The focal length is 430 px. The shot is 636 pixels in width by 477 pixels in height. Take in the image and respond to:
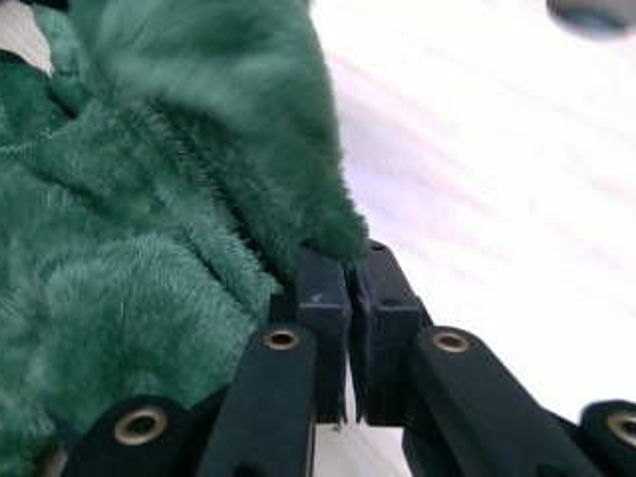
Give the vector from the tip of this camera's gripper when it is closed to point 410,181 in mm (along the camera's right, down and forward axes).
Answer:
(38, -32, 83)

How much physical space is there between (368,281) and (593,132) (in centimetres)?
17.3

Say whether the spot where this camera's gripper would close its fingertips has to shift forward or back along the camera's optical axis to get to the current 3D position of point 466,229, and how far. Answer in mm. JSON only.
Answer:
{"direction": "forward", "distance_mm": 71}

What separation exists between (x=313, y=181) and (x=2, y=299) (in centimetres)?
9.8

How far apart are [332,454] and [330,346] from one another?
93 mm

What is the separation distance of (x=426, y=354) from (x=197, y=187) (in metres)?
0.07

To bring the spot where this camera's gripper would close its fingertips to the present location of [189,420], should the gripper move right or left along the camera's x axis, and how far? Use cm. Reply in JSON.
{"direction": "left", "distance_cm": 2.0}

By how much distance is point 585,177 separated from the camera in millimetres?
191

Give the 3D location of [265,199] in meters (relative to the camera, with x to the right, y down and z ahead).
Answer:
(-0.013, -0.009, 0.104)

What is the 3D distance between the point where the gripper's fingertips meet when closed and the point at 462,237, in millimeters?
90

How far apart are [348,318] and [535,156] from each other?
16.1 centimetres

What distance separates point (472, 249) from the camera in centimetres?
18.0

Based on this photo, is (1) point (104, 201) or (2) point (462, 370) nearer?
(2) point (462, 370)

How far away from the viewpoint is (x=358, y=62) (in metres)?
0.23

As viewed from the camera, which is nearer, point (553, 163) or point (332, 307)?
point (332, 307)

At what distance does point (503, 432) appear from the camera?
5.1 cm

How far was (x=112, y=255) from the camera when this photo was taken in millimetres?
109

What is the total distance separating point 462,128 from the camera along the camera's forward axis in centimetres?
20.7

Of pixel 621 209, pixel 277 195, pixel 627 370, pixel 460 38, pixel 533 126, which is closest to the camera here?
pixel 277 195

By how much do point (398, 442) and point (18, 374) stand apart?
123 millimetres

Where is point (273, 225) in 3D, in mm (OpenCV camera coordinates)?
(-11, -3, 105)

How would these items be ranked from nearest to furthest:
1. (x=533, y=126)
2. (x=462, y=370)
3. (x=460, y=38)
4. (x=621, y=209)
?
(x=462, y=370), (x=621, y=209), (x=533, y=126), (x=460, y=38)

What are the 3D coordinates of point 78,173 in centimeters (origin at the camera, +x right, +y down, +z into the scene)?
(-7.0, -1.9, 12.3)

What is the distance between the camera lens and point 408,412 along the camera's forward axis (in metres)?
0.07

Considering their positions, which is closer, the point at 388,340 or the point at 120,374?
the point at 388,340

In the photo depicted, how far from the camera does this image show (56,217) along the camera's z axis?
11.7 cm

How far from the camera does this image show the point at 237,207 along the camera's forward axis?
0.11 metres
